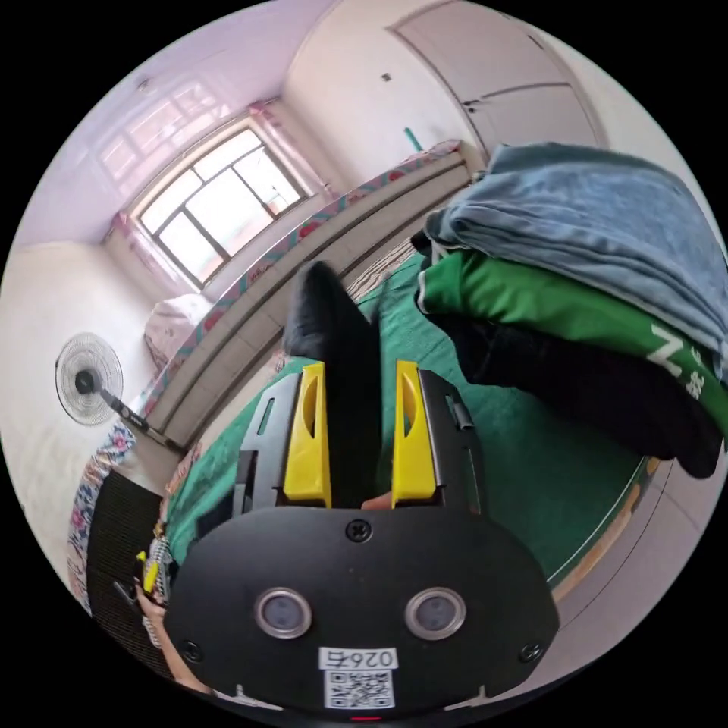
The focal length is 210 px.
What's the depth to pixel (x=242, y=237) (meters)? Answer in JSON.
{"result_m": 3.195}
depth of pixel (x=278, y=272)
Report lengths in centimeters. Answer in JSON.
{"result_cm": 155.7}
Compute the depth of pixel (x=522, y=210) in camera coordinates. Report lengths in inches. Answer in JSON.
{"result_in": 6.5}
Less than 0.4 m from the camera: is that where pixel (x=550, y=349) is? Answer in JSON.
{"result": true}
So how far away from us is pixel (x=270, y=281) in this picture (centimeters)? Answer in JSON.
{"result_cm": 155.8}
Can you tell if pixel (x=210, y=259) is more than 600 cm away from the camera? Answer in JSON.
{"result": false}
